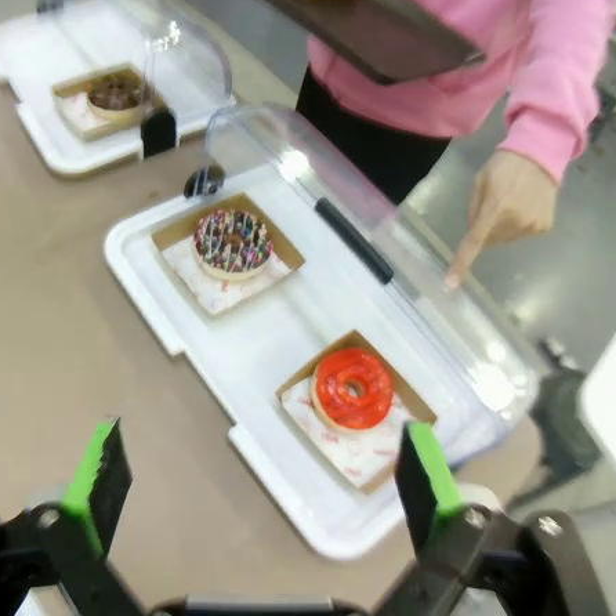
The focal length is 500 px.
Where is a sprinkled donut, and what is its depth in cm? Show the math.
Pixel: (231, 242)
Edge pixels: (194, 245), (271, 245)
Span in the image = 271 - 194 = 77 px
Physical span ≈ 9.2 cm
Depth = focal length * physical span / span in the image = 500 * 9.2 / 77 = 59.7 cm
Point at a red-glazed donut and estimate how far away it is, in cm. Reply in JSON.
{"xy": [351, 387], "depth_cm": 53.6}
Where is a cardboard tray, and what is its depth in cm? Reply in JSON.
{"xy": [183, 228], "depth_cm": 60.2}
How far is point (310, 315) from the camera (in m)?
0.591
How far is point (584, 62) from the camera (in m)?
0.420
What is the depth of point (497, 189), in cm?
40.3
